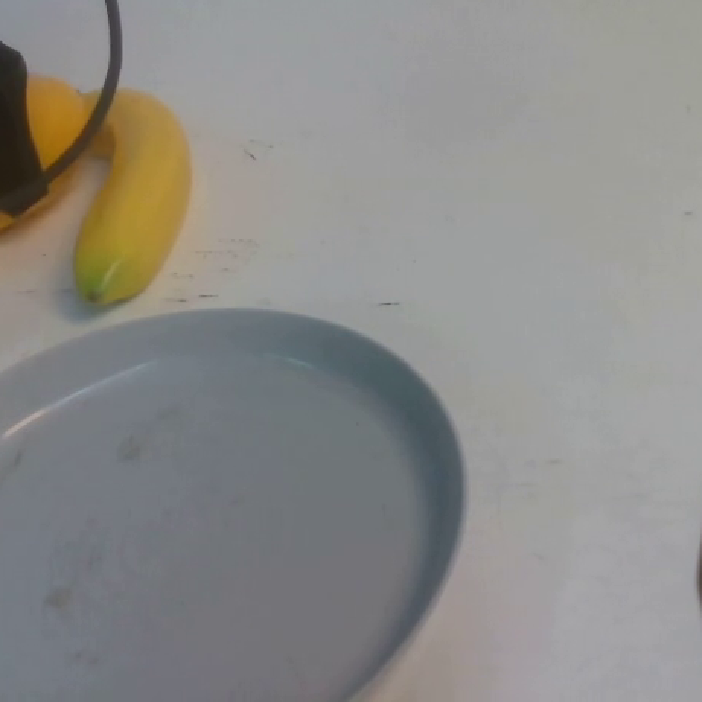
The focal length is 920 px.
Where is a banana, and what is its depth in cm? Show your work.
Location: (133, 223)
Opposite edges: (99, 194), (186, 210)
Size in the image = √((186 − 99)² + (210 − 194)²) = 88 px
Physical size ≈ 3.7 cm
Distance from the camera = focal length × physical size / size in the image = 920 × 3.7 / 88 = 38.7 cm
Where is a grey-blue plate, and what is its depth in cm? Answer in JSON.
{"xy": [204, 504], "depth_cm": 28.2}
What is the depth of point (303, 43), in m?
0.544
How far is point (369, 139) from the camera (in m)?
0.450
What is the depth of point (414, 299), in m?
0.352
